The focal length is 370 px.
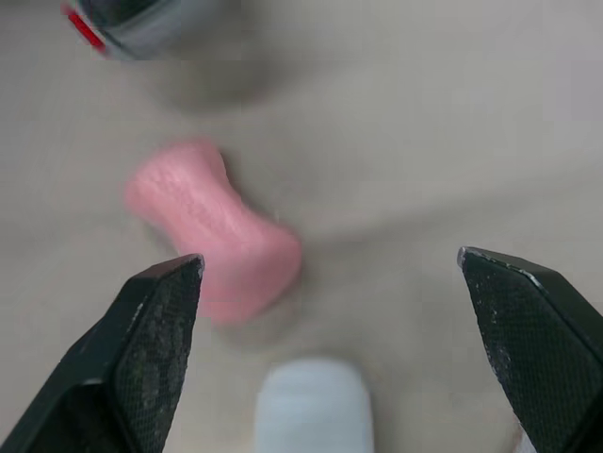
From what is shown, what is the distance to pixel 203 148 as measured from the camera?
177mm

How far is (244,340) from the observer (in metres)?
0.155

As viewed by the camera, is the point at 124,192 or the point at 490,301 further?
the point at 124,192

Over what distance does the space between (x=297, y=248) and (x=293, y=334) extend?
1.42 inches

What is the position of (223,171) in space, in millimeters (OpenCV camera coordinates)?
(-38, -28, 179)

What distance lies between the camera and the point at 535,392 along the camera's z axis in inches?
2.72

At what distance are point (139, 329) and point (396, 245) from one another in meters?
0.123

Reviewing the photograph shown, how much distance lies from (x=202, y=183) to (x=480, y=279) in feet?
0.381

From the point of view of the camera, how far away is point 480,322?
3.54 inches

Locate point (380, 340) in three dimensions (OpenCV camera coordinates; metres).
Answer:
(0.031, 0.045, 0.149)

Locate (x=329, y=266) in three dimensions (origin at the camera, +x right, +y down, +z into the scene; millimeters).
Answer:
(12, 17, 164)

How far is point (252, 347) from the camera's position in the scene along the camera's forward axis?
0.504 ft

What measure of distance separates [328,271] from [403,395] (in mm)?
57

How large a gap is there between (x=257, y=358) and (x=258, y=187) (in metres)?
0.079

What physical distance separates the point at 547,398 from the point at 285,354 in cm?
10.2

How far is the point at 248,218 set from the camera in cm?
15.6

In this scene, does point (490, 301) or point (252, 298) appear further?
point (252, 298)

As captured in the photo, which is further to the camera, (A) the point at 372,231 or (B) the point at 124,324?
(A) the point at 372,231

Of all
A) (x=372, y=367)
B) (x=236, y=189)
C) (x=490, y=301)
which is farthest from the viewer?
(x=236, y=189)

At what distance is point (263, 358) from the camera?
151 millimetres

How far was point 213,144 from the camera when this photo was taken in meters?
0.193

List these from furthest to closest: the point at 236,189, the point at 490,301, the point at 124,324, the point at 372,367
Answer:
the point at 236,189, the point at 372,367, the point at 490,301, the point at 124,324

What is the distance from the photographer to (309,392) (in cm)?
13.8
